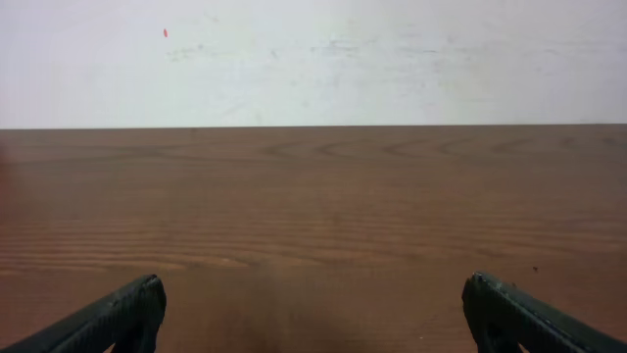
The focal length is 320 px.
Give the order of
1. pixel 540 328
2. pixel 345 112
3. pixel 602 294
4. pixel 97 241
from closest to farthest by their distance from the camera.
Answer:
pixel 540 328 → pixel 602 294 → pixel 97 241 → pixel 345 112

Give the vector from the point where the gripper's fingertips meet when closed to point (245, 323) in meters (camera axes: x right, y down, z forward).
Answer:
(-0.058, 0.088, 0.168)

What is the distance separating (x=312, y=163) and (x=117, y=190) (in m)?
0.271

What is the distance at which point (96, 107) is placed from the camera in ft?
1.841

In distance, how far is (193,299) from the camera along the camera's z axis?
0.925 ft

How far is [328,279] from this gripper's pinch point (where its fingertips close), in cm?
21.7

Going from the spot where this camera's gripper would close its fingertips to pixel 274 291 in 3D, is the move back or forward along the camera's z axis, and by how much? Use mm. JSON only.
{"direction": "forward", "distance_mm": 195}

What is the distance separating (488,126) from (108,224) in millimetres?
654

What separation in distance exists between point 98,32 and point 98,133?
17.2 centimetres

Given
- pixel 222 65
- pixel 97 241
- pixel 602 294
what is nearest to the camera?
pixel 602 294

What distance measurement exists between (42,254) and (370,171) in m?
0.402

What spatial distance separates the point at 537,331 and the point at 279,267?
268 mm

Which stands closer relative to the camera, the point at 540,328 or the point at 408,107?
the point at 540,328

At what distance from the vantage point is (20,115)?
562mm

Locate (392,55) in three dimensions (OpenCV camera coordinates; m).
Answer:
(0.130, -0.207, 0.541)

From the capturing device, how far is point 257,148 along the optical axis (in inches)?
20.66

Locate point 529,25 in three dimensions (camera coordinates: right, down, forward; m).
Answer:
(0.360, -0.254, 0.530)

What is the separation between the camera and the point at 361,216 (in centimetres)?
38.4

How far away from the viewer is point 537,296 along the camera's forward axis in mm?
289

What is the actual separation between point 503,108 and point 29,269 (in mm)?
736

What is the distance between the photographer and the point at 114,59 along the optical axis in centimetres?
52.0

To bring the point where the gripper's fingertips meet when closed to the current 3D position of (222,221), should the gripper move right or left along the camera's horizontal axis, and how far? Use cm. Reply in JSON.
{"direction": "left", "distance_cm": 10.8}

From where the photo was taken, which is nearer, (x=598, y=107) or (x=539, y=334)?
(x=539, y=334)

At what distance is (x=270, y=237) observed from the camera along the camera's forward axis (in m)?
0.350

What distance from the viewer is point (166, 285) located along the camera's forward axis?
29.4cm

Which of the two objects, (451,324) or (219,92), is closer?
(451,324)

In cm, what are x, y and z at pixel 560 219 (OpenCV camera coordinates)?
(30.0, 5.2, 38.6)
